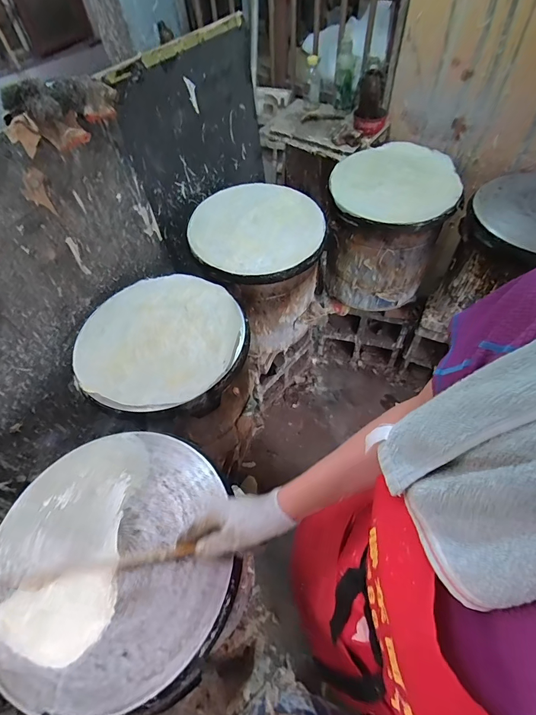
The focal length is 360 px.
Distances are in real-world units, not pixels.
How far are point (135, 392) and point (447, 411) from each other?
2.069 feet

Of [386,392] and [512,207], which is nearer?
[512,207]

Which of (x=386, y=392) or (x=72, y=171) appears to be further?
(x=386, y=392)

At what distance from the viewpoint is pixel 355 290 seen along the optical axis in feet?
4.540

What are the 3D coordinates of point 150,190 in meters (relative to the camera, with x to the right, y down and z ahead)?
(-0.367, -0.522, 1.124)

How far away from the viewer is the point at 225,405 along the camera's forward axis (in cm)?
87.3

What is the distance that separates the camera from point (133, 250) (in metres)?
1.070

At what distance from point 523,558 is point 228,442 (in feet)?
3.038

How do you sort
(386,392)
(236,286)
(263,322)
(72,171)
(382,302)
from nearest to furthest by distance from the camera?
(72,171) < (236,286) < (263,322) < (382,302) < (386,392)

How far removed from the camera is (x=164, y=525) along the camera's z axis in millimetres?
576

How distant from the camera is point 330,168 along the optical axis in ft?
5.069

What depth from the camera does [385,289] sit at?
1.335 meters

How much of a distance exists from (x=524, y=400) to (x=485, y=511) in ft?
0.242

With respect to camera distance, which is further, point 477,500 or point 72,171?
point 72,171

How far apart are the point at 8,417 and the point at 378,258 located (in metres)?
1.178

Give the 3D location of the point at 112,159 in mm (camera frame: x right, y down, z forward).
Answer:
(-388, -497, 903)

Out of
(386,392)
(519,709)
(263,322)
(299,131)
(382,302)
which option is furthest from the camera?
(386,392)

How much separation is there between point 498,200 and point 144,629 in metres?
1.349

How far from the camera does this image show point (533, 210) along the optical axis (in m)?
1.052

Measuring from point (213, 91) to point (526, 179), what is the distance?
1064mm

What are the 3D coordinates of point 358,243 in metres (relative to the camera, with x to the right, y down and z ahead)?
(0.302, -0.379, 1.205)

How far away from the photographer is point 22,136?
0.714 meters

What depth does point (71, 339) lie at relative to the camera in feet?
3.215
